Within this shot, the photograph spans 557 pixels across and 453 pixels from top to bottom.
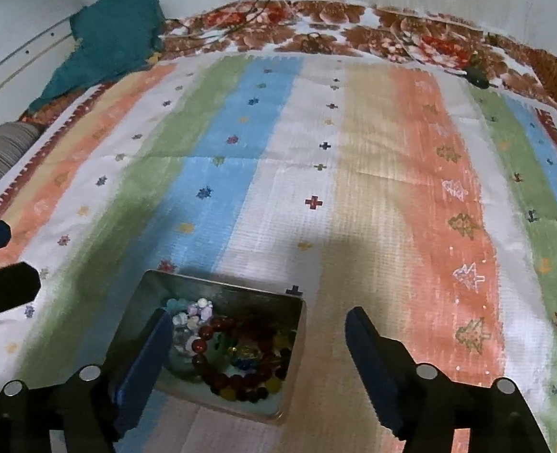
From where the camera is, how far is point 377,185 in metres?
0.351

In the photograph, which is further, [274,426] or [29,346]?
[29,346]

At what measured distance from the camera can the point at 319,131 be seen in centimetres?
42.8

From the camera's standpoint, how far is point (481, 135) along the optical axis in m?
0.415

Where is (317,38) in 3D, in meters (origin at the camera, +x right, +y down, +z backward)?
(0.109, -0.502, -0.669)

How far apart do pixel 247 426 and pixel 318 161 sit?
320mm

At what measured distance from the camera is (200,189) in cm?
37.6

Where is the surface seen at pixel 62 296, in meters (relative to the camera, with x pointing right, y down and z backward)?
(-0.265, 0.083, -0.283)

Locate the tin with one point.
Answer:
[293, 360]

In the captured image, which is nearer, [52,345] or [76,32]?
[52,345]

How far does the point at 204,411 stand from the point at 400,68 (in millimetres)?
715

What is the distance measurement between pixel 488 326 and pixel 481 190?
0.197 metres

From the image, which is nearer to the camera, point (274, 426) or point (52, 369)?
point (274, 426)

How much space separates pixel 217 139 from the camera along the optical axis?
442 millimetres

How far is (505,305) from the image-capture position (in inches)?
9.55

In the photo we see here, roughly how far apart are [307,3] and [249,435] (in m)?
1.038

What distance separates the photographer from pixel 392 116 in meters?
0.447

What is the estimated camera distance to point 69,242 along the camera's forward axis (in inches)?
13.29
